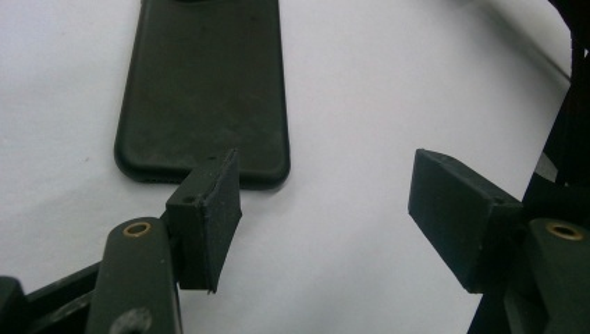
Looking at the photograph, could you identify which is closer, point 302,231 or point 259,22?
point 302,231

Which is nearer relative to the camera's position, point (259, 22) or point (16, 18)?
point (16, 18)

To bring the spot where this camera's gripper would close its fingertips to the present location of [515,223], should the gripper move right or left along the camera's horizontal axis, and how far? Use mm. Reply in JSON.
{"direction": "right", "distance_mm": 42}

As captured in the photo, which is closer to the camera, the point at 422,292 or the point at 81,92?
the point at 81,92

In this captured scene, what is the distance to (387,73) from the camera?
0.226 m

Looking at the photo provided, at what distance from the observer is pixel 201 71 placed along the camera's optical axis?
15.1cm

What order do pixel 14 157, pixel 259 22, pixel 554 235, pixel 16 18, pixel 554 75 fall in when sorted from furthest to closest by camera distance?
pixel 554 75 → pixel 259 22 → pixel 16 18 → pixel 14 157 → pixel 554 235

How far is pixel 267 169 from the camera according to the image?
14.5 centimetres

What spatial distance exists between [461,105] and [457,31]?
0.321ft

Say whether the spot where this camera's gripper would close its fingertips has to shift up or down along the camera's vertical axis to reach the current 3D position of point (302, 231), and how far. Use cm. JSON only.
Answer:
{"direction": "down", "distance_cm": 3.0}

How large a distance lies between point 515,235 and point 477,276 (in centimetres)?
1.3

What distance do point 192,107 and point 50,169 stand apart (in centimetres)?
6.1

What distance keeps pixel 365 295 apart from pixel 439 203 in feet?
0.264

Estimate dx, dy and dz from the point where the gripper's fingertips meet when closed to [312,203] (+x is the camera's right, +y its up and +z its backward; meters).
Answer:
(-0.001, -0.017, -0.046)

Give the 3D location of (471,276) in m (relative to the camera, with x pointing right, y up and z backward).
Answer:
(0.045, -0.028, -0.076)

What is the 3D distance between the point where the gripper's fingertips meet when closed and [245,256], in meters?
0.055

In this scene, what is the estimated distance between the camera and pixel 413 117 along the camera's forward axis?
0.218 m

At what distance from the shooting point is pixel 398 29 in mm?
256

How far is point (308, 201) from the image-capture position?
0.517 ft

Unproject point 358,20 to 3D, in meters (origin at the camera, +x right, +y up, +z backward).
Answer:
(0.050, 0.116, -0.238)

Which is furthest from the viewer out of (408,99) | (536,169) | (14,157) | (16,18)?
(536,169)

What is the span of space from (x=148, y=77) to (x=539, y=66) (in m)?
0.401

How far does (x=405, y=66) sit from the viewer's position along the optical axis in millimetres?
238

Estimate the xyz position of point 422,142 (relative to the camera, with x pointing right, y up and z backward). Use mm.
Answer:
(89, 17, -211)

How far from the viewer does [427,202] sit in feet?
0.312

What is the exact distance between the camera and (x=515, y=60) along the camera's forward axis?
1.048 ft

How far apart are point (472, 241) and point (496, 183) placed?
18.4cm
